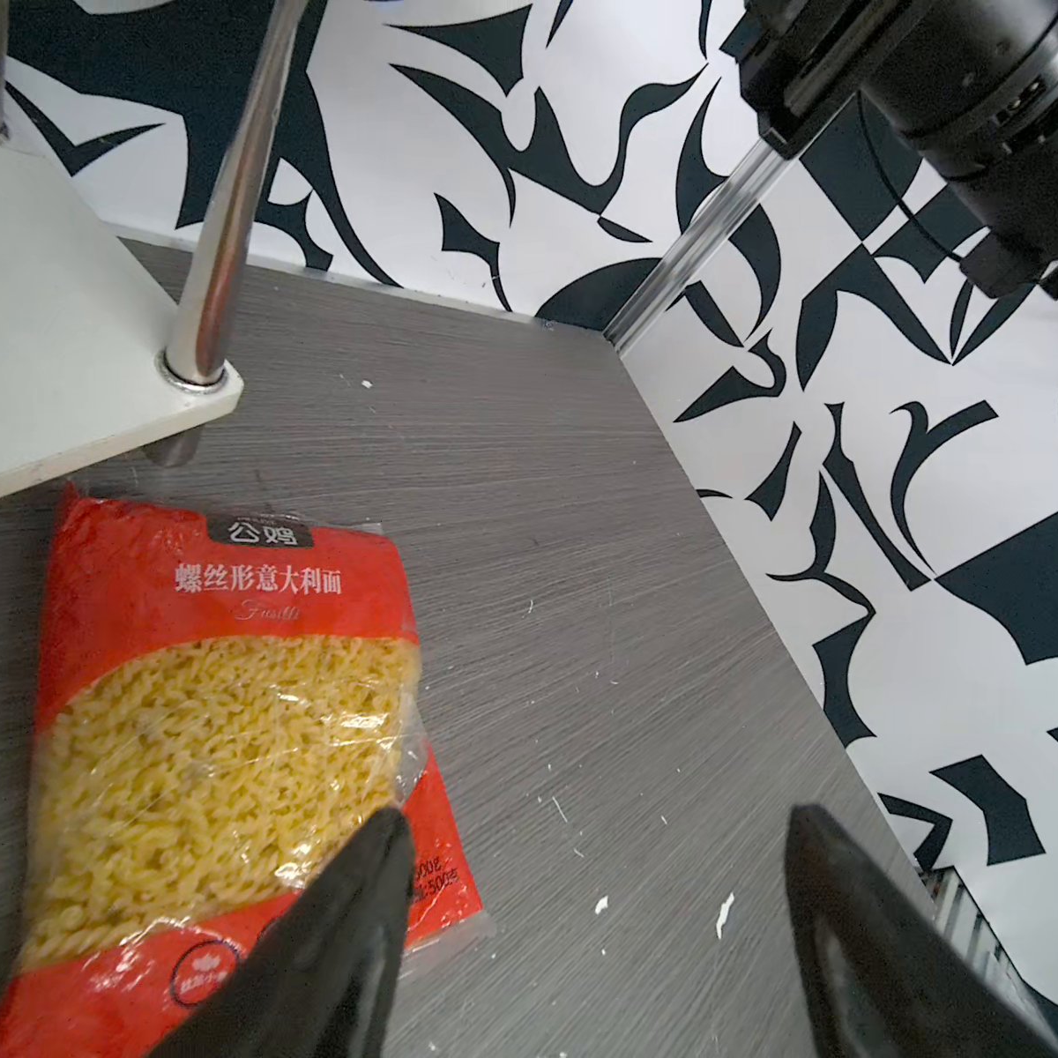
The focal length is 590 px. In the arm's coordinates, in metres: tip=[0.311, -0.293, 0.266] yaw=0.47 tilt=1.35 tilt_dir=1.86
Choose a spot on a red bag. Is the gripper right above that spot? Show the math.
Red bag: pixel (222, 698)
Going straight down, the gripper lands at: (197, 1043)
Gap right in the picture ≈ -0.047 m (measured parallel to the ground, though from here the point appears right of the landing spot)
Gap up in the picture ≈ 0.102 m
Picture right, in the arm's axes = (cos(yaw), sin(yaw)) = (cos(0.47), sin(0.47)) = (0.892, 0.453)
Picture up, in the arm's axes = (-sin(yaw), cos(yaw)) = (-0.453, 0.892)
Move = gap right × picture right + gap up × picture up = -0.047 × (0.892, 0.453) + 0.102 × (-0.453, 0.892) = (-0.088, 0.070) m
Goal = tip + move = (0.311, -0.293) + (-0.088, 0.070) = (0.223, -0.223) m
Distance to move = √((-0.088)² + 0.070²) = 0.112 m
Lined up (within 0.02 m)? 0.112 ≥ 0.02, so no
